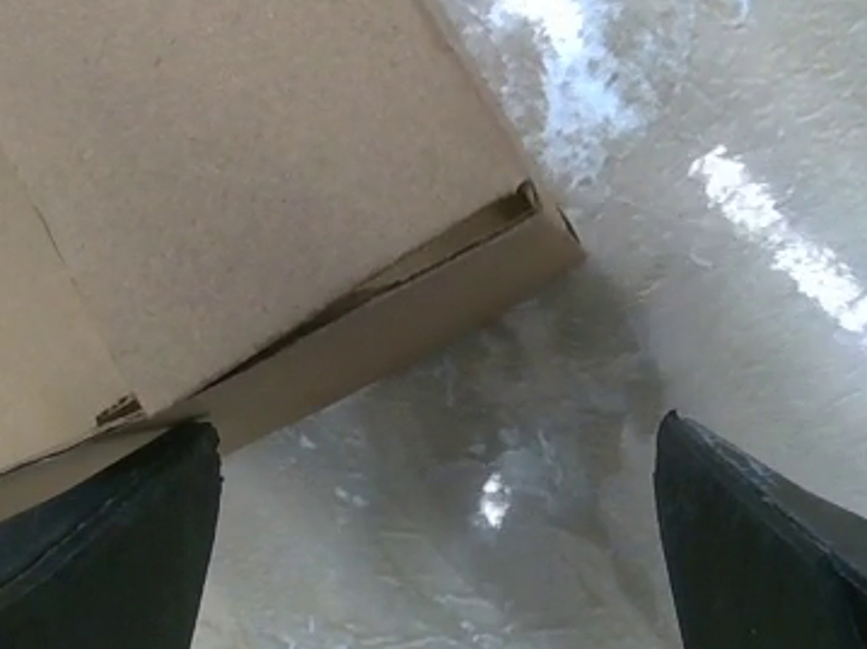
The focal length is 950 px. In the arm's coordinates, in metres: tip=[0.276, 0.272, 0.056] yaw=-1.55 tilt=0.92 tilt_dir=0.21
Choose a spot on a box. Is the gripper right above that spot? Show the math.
Box: pixel (71, 129)
Where the gripper would land: (481, 417)
Gap right in the picture: about -0.028 m
Gap up in the picture: about 0.039 m
Picture right, in the arm's axes = (cos(yaw), sin(yaw)) = (cos(-1.55), sin(-1.55)) = (0.021, -1.000)
Picture up, in the arm's axes = (-sin(yaw), cos(yaw)) = (1.000, 0.021)
Move = gap right * picture right + gap up * picture up = -0.028 * (0.021, -1.000) + 0.039 * (1.000, 0.021) = (0.038, 0.029) m
Target = tip + move = (0.276, 0.272) + (0.038, 0.029) = (0.314, 0.301) m
Length of the move = sqrt(0.038^2 + 0.029^2) = 0.048 m
Lined up (within 0.02 m)? 0.048 >= 0.02, so no
